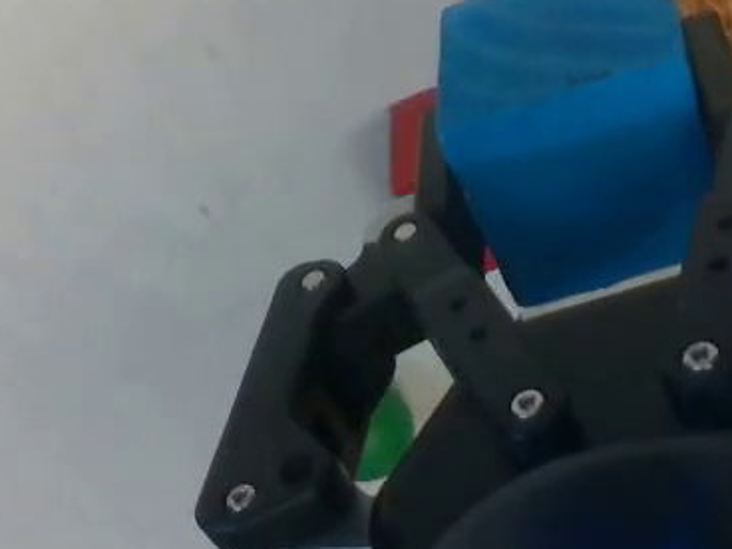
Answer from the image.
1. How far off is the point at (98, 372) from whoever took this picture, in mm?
521 mm
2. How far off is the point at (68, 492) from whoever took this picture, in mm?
575 mm
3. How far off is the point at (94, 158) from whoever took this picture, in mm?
447 mm
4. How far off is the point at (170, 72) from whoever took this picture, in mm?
423 mm
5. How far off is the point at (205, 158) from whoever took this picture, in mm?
447 mm
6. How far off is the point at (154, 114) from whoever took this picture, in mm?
434 mm
